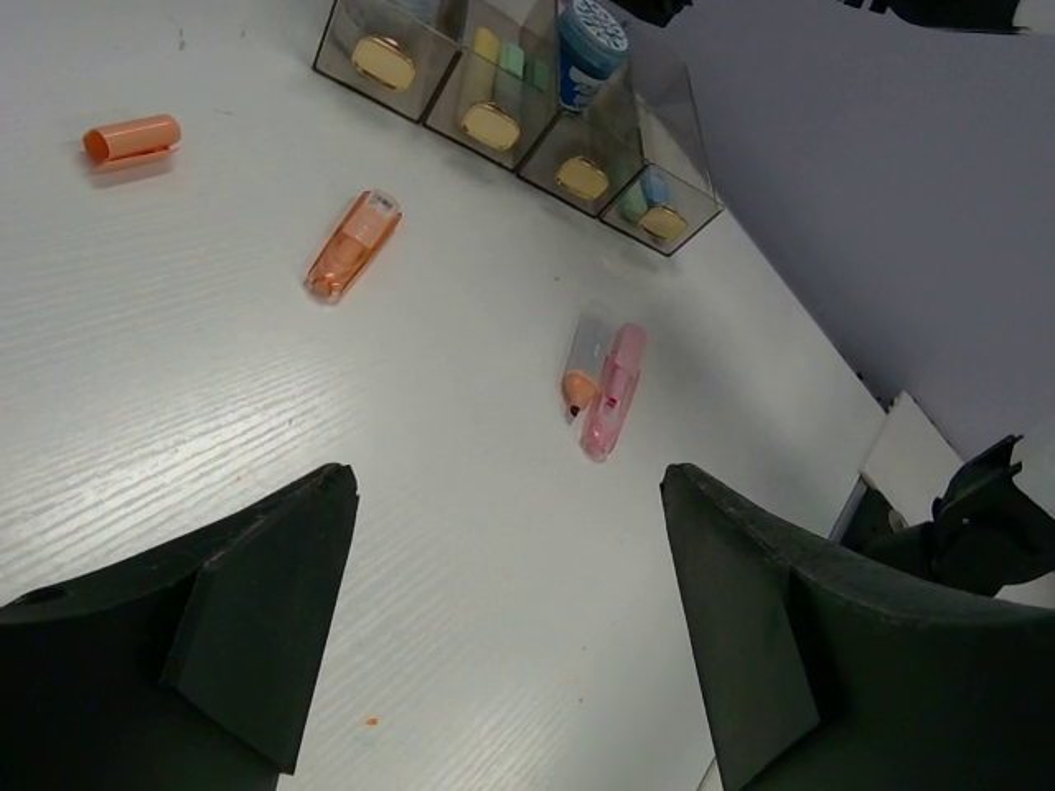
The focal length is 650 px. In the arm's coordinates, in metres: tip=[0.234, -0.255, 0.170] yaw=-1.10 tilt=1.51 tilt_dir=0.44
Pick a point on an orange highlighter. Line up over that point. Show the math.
Orange highlighter: pixel (581, 386)
Spot straight below the gripper: (313, 639)
Offset right in the image ≈ 0.131 m
Offset up in the image ≈ 0.169 m
Image right, in the arm's axes = (cos(yaw), sin(yaw)) = (cos(-1.10), sin(-1.10)) = (0.454, -0.891)
Image up, in the arm's axes = (-sin(yaw), cos(yaw)) = (0.891, 0.454)
Move = offset right · image right + offset up · image up = 0.131 · (0.454, -0.891) + 0.169 · (0.891, 0.454) = (0.210, -0.040) m
New position = tip + move = (0.234, -0.255) + (0.210, -0.040) = (0.444, -0.295) m
Length of the move = √(0.210² + (-0.040)²) = 0.214 m
Lined up before moving (within 0.02 m)? 0.214 ≥ 0.02, so no
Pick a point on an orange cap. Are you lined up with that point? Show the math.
Orange cap: pixel (140, 140)
Spot straight below the gripper: (313, 639)
Offset right in the image ≈ -0.130 m
Offset up in the image ≈ 0.204 m
Image right, in the arm's axes = (cos(yaw), sin(yaw)) = (cos(-1.10), sin(-1.10)) = (0.454, -0.891)
Image up, in the arm's axes = (-sin(yaw), cos(yaw)) = (0.891, 0.454)
Move = offset right · image right + offset up · image up = -0.130 · (0.454, -0.891) + 0.204 · (0.891, 0.454) = (0.123, 0.208) m
New position = tip + move = (0.234, -0.255) + (0.123, 0.208) = (0.357, -0.047) m
Length of the move = √(0.123² + 0.208²) = 0.242 m
Lined up (within 0.02 m)? 0.242 ≥ 0.02, so no
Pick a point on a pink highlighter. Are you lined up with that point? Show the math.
Pink highlighter: pixel (620, 374)
Spot straight below the gripper: (313, 639)
Offset right in the image ≈ 0.163 m
Offset up in the image ≈ 0.190 m
Image right, in the arm's axes = (cos(yaw), sin(yaw)) = (cos(-1.10), sin(-1.10)) = (0.454, -0.891)
Image up, in the arm's axes = (-sin(yaw), cos(yaw)) = (0.891, 0.454)
Move = offset right · image right + offset up · image up = 0.163 · (0.454, -0.891) + 0.190 · (0.891, 0.454) = (0.243, -0.059) m
New position = tip + move = (0.234, -0.255) + (0.243, -0.059) = (0.477, -0.314) m
Length of the move = √(0.243² + (-0.059)²) = 0.250 m
Lined up (within 0.02 m)? 0.250 ≥ 0.02, so no
